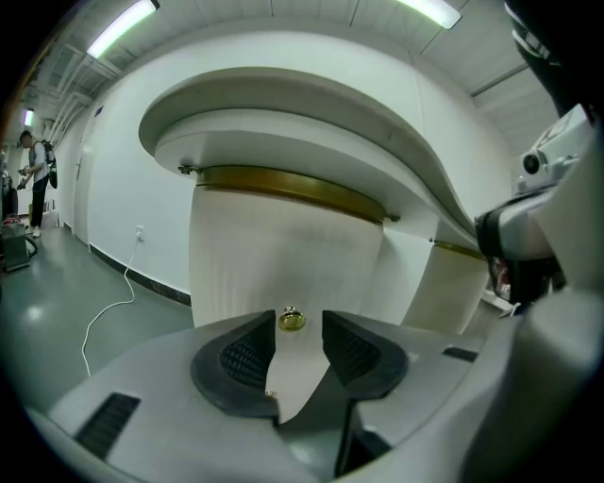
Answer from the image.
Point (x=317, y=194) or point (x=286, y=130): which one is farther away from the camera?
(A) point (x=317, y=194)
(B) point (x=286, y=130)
A
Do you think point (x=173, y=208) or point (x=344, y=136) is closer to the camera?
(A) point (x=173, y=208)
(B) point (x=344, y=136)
B
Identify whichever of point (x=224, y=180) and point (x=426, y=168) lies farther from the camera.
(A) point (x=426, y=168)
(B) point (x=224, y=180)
B
